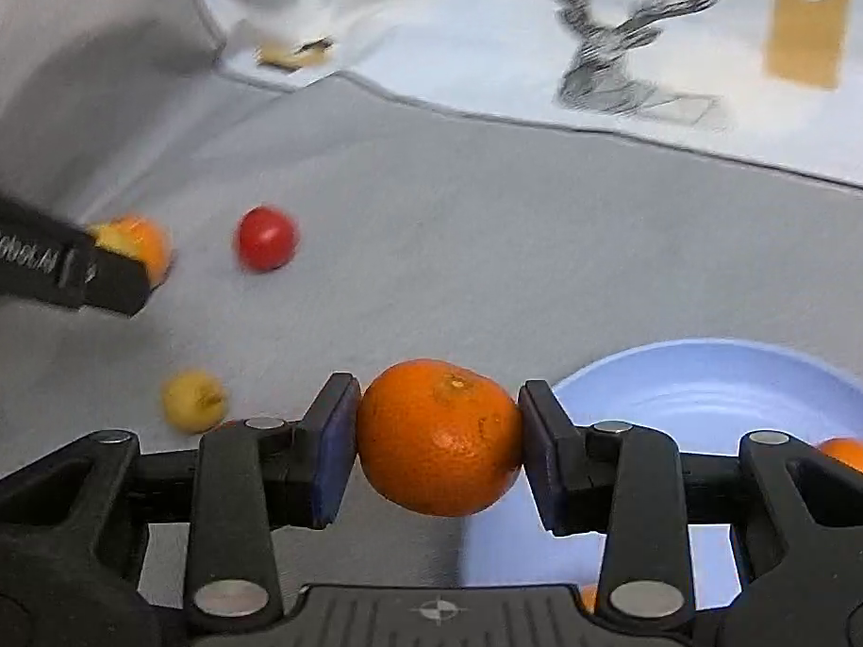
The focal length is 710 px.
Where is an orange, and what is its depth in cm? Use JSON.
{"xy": [439, 437], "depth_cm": 12.2}
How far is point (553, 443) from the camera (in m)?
0.106
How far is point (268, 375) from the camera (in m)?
0.306
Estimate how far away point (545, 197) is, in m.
0.398
